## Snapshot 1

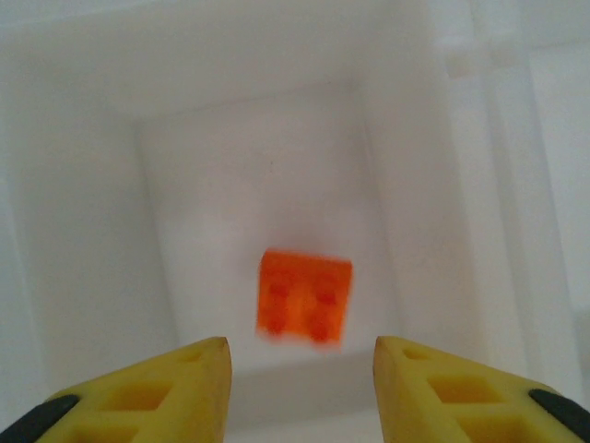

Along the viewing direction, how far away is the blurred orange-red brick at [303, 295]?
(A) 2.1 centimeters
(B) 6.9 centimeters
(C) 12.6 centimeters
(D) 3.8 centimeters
C
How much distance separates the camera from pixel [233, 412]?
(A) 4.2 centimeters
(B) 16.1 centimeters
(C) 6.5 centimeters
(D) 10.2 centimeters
B
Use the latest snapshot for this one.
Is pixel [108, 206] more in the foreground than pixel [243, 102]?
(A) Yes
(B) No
A
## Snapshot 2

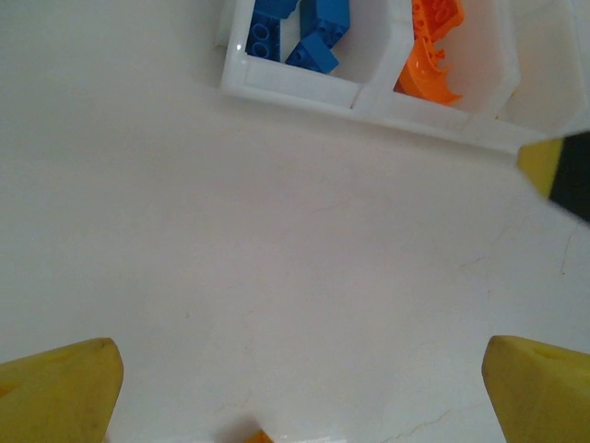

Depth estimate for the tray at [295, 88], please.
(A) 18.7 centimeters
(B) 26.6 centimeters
B
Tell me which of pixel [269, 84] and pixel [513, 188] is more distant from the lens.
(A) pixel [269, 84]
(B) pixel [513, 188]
B
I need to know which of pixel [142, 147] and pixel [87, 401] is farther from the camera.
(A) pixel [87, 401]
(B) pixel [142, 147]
B
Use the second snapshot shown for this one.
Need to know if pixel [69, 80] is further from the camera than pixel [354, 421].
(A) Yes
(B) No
B
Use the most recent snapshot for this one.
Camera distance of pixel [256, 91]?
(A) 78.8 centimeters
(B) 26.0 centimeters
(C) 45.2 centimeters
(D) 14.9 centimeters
B
